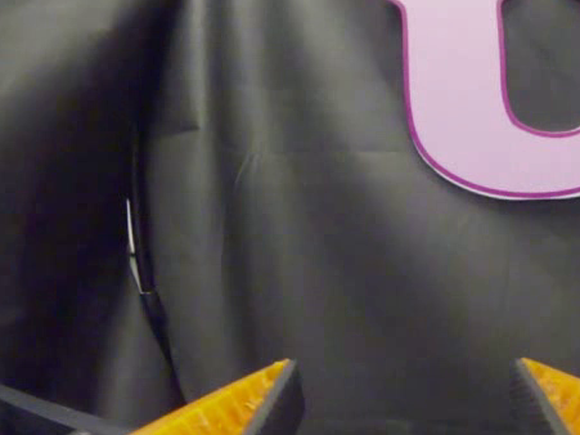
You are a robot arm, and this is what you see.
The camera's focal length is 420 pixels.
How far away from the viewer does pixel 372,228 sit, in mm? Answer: 393 mm from the camera.
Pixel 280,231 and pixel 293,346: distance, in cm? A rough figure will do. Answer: ~14 cm
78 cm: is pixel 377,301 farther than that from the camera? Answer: no
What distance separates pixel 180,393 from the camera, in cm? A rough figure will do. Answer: The depth is 44 cm.
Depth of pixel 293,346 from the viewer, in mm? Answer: Looks like 416 mm.
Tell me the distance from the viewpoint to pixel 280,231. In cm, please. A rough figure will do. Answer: Pixel 280,231 sits about 42 cm away.
